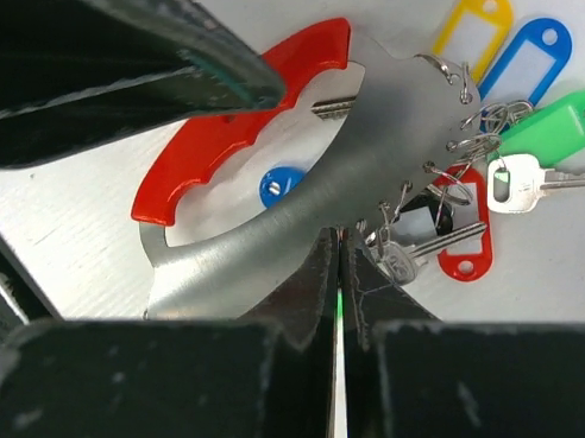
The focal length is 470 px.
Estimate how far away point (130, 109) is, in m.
0.121
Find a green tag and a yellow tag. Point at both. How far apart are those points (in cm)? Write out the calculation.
Green tag: pixel (563, 128), depth ≈ 17.6 cm
Yellow tag: pixel (475, 31), depth ≈ 17.9 cm
Gap in the image plane ≈ 5.0 cm
Depth gap = 17.9 - 17.6 = 0.3 cm
Distance = √(gap in the image plane² + depth gap²) = √(5.0² + 0.3²) = 5.0 cm
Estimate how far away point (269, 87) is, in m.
0.131
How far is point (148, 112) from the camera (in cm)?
12.4
